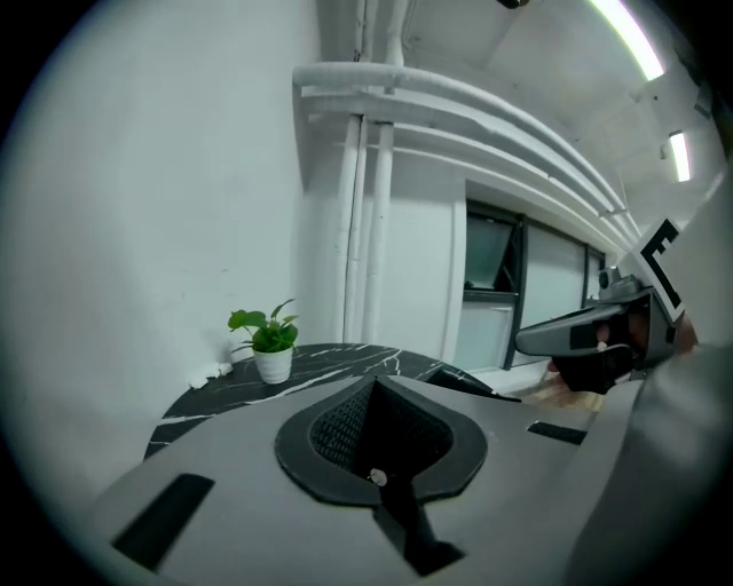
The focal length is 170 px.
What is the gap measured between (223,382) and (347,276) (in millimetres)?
671

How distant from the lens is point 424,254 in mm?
1052

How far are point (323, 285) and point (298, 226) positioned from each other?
15.66 inches

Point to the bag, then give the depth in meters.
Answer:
(463, 381), 0.440 meters

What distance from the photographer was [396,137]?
924mm

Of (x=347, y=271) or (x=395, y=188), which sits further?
(x=395, y=188)

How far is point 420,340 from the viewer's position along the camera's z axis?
1112mm

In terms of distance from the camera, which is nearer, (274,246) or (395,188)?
(274,246)

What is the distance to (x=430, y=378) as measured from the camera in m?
0.467

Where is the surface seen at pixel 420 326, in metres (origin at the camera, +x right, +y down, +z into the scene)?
(0.339, 0.225, 1.101)

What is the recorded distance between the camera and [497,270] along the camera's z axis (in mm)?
1541

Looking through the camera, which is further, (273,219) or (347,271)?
(347,271)

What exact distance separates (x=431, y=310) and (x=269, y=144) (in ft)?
4.038

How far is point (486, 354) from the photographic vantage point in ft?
4.961

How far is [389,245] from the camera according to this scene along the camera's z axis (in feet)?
3.342

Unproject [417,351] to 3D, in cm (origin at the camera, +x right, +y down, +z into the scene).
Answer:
(32.7, 40.4, 112.0)

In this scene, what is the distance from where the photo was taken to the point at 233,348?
18.27 inches

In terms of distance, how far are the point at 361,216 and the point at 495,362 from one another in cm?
191.8
